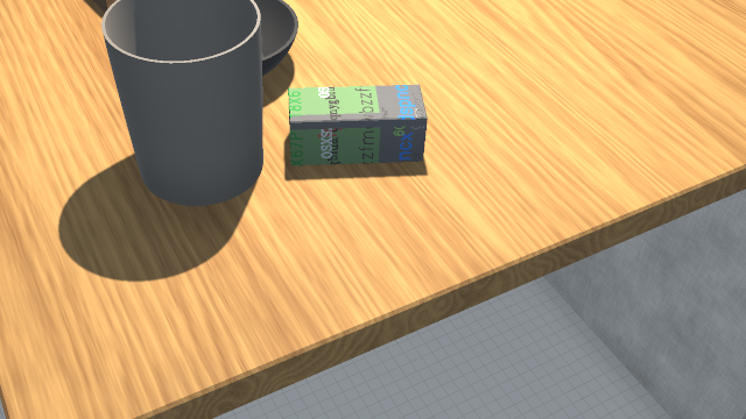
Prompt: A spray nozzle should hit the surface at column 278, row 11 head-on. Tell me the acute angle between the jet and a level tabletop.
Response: 22 degrees.

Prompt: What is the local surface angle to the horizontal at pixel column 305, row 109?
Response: 0 degrees.

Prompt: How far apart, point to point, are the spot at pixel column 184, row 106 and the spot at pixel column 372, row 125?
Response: 0.133 m.

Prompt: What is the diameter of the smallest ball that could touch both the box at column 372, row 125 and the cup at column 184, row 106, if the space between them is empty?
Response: 0.017 m.

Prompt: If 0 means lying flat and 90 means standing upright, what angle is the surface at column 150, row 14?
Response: 88 degrees.

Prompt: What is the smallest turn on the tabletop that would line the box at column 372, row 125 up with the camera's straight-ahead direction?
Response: 82 degrees.

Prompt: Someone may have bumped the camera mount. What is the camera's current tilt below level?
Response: 44 degrees.

